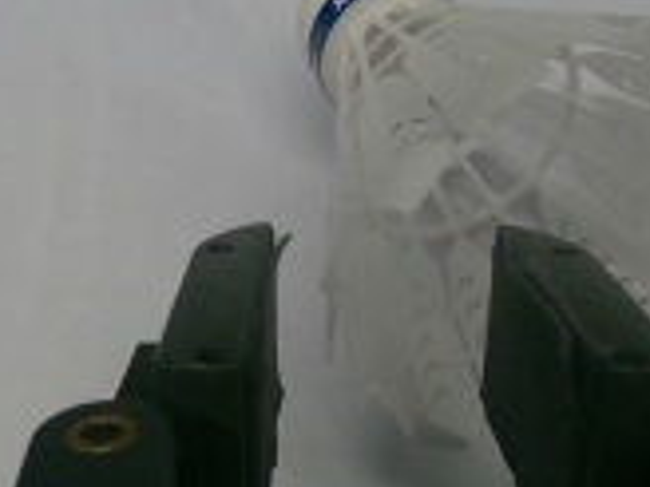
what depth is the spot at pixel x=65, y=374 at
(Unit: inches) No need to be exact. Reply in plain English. The z-distance from the camera to the spot at pixel x=65, y=374 is 6 in.
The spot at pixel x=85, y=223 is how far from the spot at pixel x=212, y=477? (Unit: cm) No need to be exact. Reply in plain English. Measured point to point, the spot at pixel x=212, y=477 and the spot at pixel x=85, y=223 are 9 cm apart.
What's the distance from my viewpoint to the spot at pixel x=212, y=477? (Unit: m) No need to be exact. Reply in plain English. The range from the camera to the spot at pixel x=212, y=477 is 0.07 m.
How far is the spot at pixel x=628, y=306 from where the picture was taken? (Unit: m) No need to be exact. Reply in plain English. The spot at pixel x=628, y=306 sits 0.08 m from the camera.
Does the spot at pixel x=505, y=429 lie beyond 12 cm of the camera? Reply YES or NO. NO
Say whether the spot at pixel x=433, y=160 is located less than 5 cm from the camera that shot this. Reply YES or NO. NO
